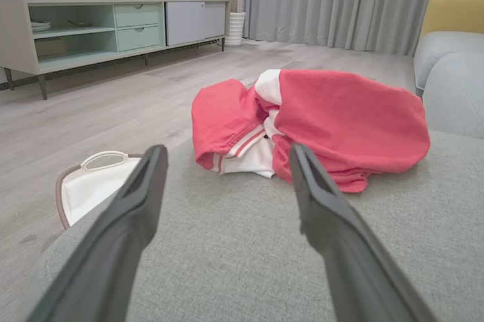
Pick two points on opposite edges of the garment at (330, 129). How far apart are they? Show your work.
Physical size ≈ 26.1 cm
Edge pixels: (192, 108), (429, 145)
Apparent size = √((429 - 192)² + (145 - 108)²) = 240 px
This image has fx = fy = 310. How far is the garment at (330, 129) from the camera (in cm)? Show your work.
Distance = focal length · physical size / apparent size = 310 · 26.1 / 240 = 33.7 cm
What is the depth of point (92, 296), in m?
0.060
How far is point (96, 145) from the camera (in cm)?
122.6
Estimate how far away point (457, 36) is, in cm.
199.6
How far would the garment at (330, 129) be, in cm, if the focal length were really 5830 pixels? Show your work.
Distance = focal length · physical size / apparent size = 5830 · 26.1 / 240 = 634.0 cm
